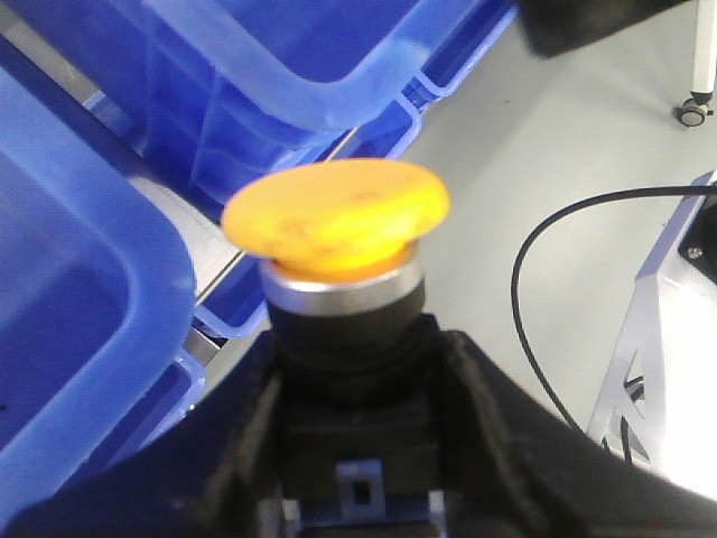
> the camera and the yellow mushroom-head button located at [336, 218] more than 5 inches apart? True or false?
false
> Report the point-to-point distance between the surface at [215, 112] and the surface at [239, 472]. Don't use digits.
six inches
> What's the distance from my viewpoint to the surface at [636, 355]? Don't use digits.
eighteen inches
> Distance to the surface at [215, 112] exceeds distance to the surface at [71, 138] by how much? Don't use digits.
two inches
> Quick one: depth of the surface at [603, 238]? Don't use digits.
forty-seven inches
> Tell me: the surface at [239, 472] or the surface at [556, 65], which is nearer the camera?
the surface at [239, 472]
> camera to the surface at [322, 169] distance pls
Don't use digits.
five inches
